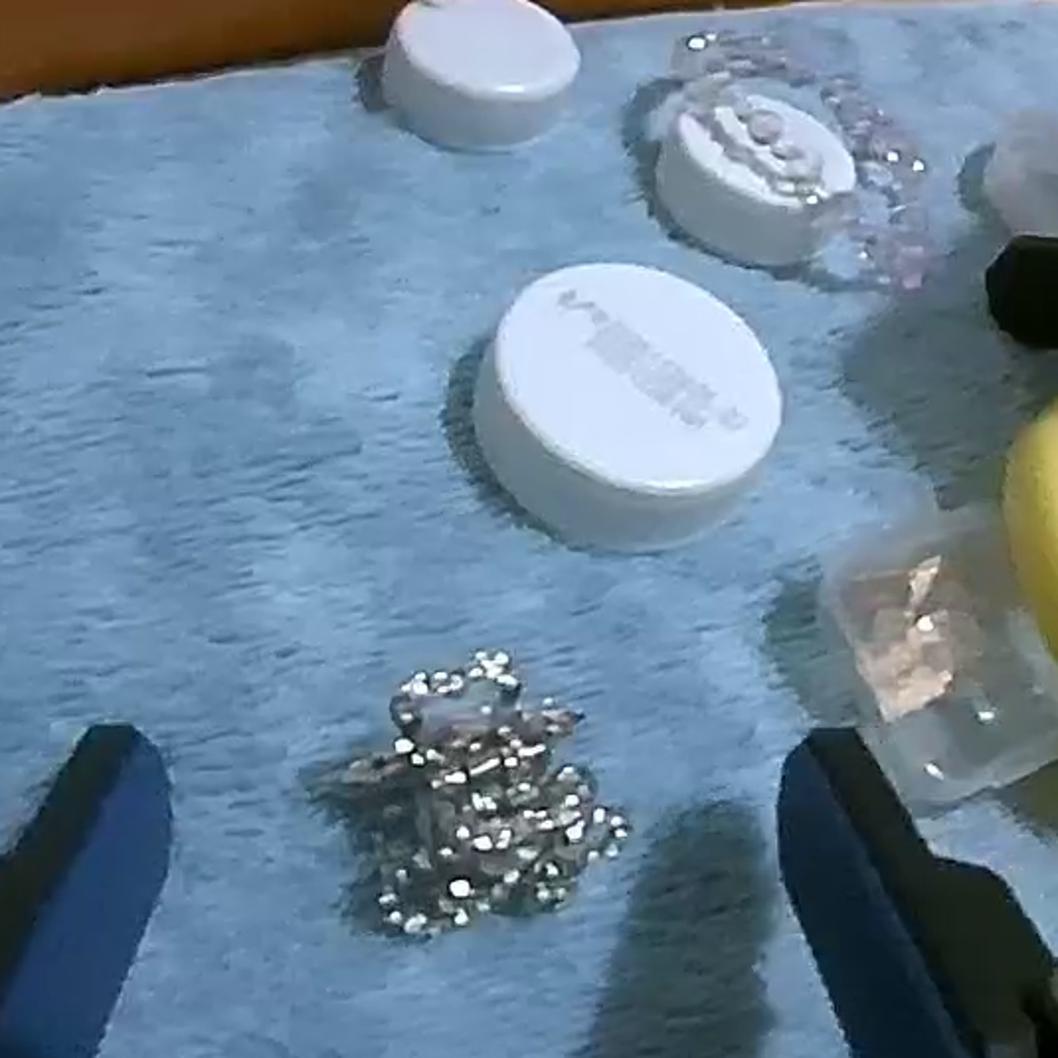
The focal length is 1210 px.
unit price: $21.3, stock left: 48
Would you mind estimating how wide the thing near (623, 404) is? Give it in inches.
1.5

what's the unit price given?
the unit price is $21.3.

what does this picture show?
an open gripper over a fuzzy blue surface, with a shiny silver beaded item between its jaws and some round white lid-like objects, a string of clear and pinkish beads, a clear plastic packet and something yellow around it.

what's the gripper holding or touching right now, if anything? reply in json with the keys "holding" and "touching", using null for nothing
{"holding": null, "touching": null}

